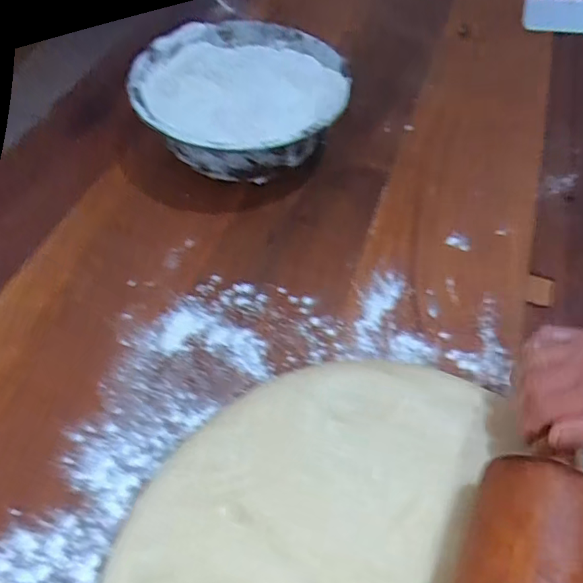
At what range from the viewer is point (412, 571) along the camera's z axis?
1.093 ft

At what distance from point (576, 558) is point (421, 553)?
97 mm

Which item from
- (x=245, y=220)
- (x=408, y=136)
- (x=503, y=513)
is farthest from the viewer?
(x=408, y=136)

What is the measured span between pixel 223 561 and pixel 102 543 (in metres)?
0.090

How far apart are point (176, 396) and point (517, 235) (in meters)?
0.371

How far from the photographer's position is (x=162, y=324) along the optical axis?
1.533ft

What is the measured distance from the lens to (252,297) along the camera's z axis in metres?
0.485

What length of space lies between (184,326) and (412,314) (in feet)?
0.673

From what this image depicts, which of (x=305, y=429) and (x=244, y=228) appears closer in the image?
(x=305, y=429)

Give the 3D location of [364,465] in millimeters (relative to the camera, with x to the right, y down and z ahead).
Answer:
(52, 123, 373)

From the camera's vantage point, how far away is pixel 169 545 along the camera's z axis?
33.7 centimetres

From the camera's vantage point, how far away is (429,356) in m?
0.453

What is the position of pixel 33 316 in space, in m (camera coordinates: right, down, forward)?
(-0.226, 0.022, 0.463)

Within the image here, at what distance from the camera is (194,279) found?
0.497 m

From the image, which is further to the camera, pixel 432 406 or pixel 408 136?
pixel 408 136

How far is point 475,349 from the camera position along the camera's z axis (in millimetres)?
460

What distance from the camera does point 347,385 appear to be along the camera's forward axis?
16.02 inches

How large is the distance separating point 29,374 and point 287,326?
0.218m

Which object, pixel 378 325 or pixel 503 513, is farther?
pixel 378 325

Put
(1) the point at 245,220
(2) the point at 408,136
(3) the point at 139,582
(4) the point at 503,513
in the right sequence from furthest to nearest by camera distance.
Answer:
(2) the point at 408,136, (1) the point at 245,220, (3) the point at 139,582, (4) the point at 503,513

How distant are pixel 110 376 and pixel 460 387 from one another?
0.282 metres

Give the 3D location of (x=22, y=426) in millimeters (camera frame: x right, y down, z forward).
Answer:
(-210, 105, 412)

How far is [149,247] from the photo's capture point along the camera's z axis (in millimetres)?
519
